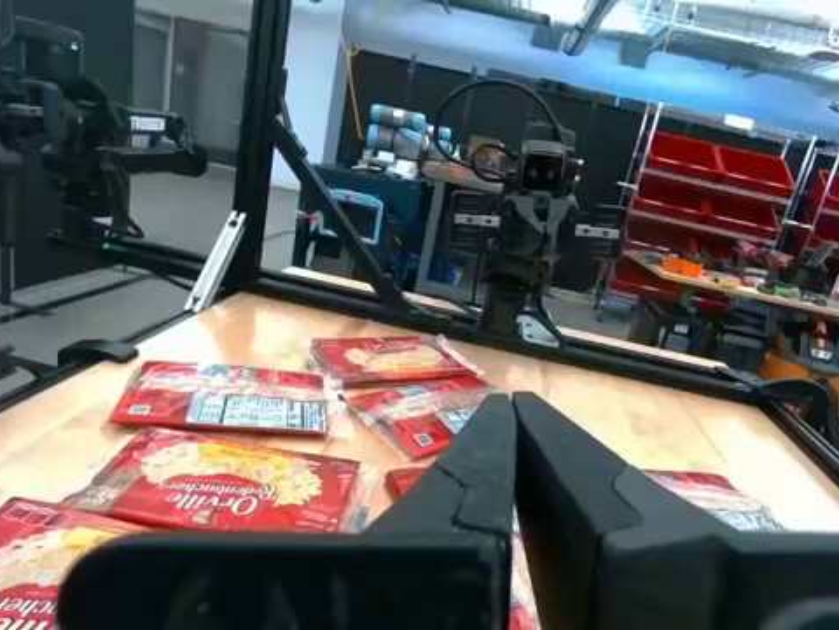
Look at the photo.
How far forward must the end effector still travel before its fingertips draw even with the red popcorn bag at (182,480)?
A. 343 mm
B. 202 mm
B.
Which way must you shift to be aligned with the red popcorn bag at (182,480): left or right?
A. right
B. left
B.
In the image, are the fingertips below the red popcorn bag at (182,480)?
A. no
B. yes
A.
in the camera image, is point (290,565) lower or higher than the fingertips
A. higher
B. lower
B.
